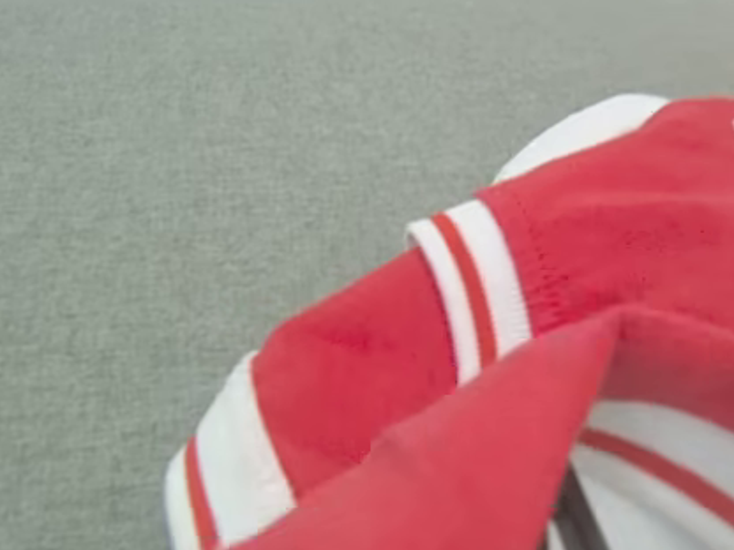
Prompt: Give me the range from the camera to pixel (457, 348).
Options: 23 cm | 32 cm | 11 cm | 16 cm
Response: 16 cm

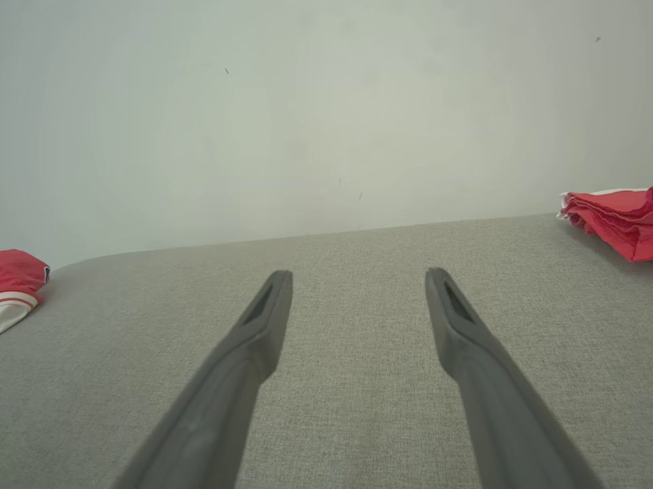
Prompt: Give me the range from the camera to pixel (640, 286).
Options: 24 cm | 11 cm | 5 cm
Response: 24 cm

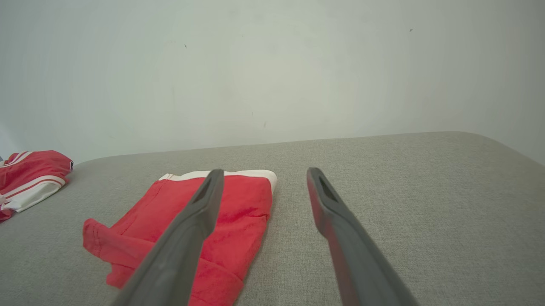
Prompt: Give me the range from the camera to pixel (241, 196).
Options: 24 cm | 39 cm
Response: 24 cm

